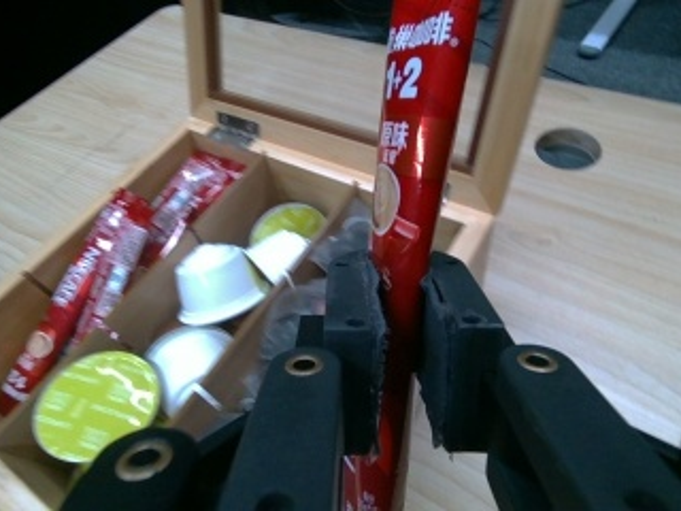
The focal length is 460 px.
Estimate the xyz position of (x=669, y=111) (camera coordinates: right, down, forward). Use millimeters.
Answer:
(268, -117, 368)

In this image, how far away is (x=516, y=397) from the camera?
0.204 ft

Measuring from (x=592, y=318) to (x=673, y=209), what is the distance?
0.111 meters

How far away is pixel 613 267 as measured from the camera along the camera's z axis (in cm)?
29.3

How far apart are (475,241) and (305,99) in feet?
0.920

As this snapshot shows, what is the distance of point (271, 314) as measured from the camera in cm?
22.7

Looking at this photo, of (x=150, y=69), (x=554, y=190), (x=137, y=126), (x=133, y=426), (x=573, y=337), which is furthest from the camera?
(x=150, y=69)

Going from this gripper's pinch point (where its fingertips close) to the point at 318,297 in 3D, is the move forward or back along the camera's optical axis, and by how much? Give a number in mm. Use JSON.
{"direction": "forward", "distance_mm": 116}

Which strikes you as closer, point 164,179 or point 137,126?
point 164,179

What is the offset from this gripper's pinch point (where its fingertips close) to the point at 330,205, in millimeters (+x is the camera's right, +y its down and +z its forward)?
(-18, -38, 180)

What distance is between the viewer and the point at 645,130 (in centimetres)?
35.9

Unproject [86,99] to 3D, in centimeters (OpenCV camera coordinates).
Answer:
(-27.9, -17.2, 51.3)

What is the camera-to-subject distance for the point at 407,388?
93 millimetres

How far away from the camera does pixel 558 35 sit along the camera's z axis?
5.086 ft

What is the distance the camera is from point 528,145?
369 mm

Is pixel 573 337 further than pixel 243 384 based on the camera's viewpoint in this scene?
Yes

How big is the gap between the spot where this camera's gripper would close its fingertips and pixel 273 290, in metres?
0.128

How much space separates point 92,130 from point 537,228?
433 mm

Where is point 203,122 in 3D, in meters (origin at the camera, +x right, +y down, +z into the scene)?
(-0.096, -0.094, 0.328)

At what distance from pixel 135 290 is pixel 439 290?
8.26 inches

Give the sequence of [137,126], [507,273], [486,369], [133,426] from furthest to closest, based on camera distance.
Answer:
[137,126] → [507,273] → [133,426] → [486,369]

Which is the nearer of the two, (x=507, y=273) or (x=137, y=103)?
(x=507, y=273)

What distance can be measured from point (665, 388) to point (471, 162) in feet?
0.533

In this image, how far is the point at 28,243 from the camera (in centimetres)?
39.0

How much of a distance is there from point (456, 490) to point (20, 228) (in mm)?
401

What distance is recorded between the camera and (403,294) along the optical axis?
9.1cm

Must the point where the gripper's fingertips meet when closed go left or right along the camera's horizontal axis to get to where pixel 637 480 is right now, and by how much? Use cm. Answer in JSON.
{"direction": "right", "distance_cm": 1.9}
